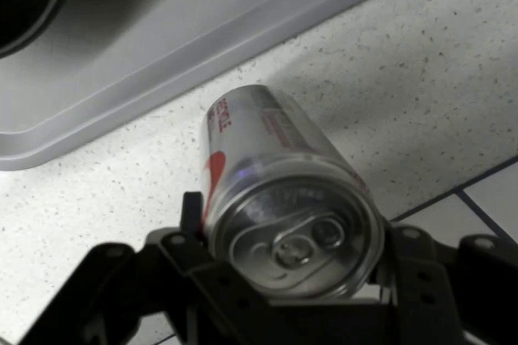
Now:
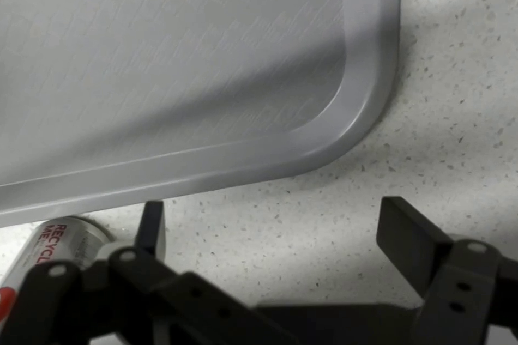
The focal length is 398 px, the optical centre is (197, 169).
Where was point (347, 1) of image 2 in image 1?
out of view
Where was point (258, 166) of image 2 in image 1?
out of view
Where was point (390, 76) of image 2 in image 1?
out of view
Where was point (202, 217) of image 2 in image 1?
[429, 7]
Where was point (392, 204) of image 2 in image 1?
on the gripper
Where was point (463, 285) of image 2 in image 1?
on the gripper
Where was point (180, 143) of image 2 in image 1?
out of view
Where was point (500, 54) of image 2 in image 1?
out of view
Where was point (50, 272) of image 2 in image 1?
on the gripper
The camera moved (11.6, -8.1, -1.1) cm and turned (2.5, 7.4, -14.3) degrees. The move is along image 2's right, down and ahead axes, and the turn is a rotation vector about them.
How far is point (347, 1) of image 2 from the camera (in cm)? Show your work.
Same point in image 1: out of view, so can't triangulate
Depth by eye ≈ 19.1 cm
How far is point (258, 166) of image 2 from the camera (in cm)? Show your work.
Same point in image 1: out of view, so can't triangulate
Depth by eye ≈ 22.0 cm
